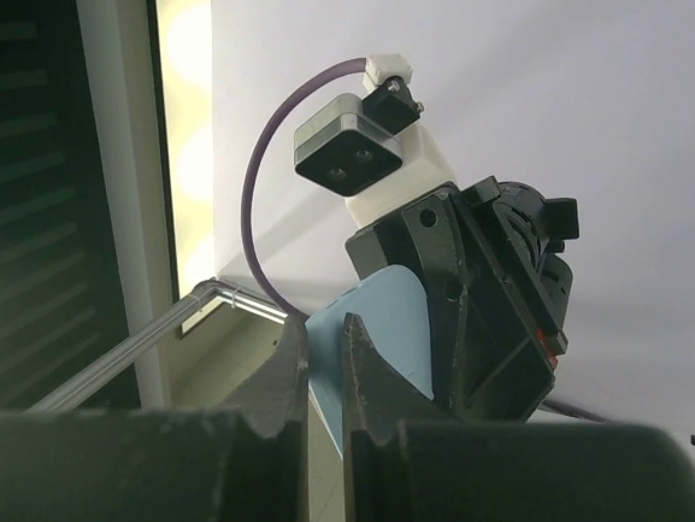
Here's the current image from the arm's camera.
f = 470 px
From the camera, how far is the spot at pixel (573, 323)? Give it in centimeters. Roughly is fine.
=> roughly 74 cm
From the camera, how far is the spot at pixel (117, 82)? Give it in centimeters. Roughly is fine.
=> roughly 229 cm
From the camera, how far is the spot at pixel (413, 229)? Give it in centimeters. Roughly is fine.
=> roughly 21 cm
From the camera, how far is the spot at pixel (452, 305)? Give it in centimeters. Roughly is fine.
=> roughly 19 cm
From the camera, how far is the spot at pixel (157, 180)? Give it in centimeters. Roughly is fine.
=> roughly 270 cm
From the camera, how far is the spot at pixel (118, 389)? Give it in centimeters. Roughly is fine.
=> roughly 351 cm
